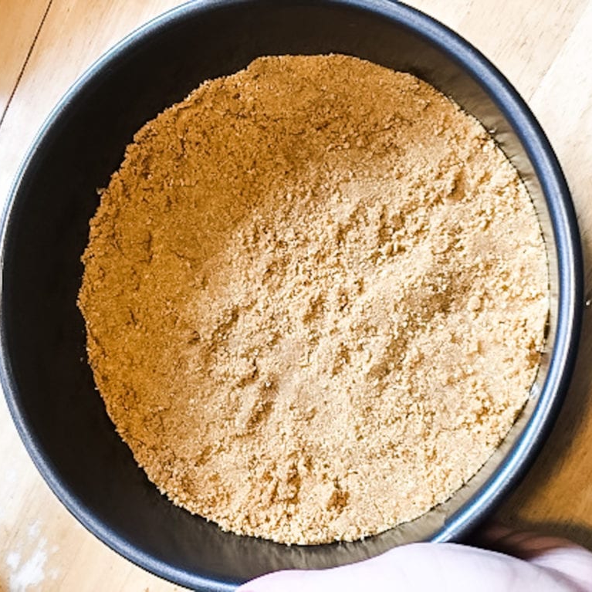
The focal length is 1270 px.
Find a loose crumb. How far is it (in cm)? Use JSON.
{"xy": [312, 300], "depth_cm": 52.0}
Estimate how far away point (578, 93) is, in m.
0.536
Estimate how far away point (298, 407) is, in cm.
52.2
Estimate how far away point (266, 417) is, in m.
0.526
